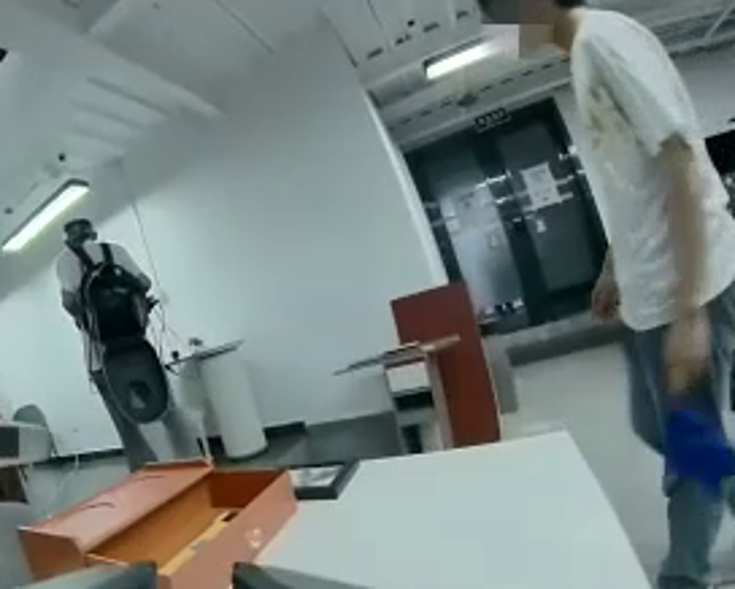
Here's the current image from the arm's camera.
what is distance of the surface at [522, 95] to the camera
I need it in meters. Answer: The z-distance from the camera to the surface at [522, 95] is 4.525m.
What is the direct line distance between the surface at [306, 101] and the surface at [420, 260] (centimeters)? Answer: The estimated distance from the surface at [420, 260] to the surface at [306, 101] is 134.3cm.
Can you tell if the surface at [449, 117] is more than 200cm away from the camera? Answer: yes
